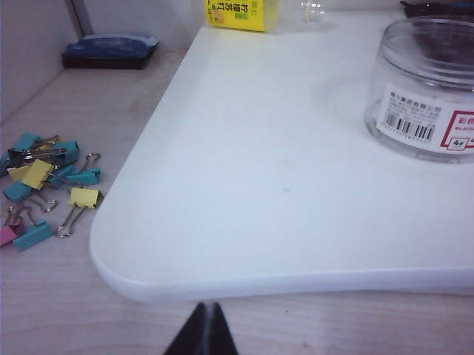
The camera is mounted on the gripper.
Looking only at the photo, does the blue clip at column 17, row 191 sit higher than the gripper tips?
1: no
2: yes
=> 2
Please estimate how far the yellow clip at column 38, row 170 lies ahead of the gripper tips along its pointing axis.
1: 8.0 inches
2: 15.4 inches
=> 1
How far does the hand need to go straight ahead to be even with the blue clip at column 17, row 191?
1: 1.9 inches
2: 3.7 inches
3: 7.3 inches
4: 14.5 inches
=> 3
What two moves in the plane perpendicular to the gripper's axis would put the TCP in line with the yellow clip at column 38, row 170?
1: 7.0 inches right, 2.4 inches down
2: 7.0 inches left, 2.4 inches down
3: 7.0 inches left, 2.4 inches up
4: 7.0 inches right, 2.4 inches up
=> 2
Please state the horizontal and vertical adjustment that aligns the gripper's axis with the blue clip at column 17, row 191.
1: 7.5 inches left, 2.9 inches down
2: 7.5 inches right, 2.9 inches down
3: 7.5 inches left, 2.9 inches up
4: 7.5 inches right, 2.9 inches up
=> 1
